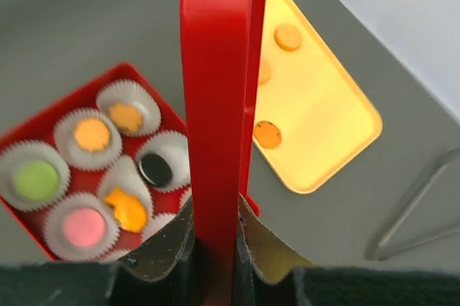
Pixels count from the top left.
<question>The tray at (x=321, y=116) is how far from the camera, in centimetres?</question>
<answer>Approx. 53.6 centimetres.</answer>
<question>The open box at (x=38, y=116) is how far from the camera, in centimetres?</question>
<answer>Approx. 36.3 centimetres.</answer>
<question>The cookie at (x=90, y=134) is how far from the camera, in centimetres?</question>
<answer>Approx. 40.4 centimetres.</answer>
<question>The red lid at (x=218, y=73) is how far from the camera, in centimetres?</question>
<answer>Approx. 6.4 centimetres.</answer>
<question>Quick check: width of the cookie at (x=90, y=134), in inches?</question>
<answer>Approx. 1.6 inches.</answer>
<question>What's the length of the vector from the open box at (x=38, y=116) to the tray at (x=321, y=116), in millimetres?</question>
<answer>Approx. 396 millimetres.</answer>
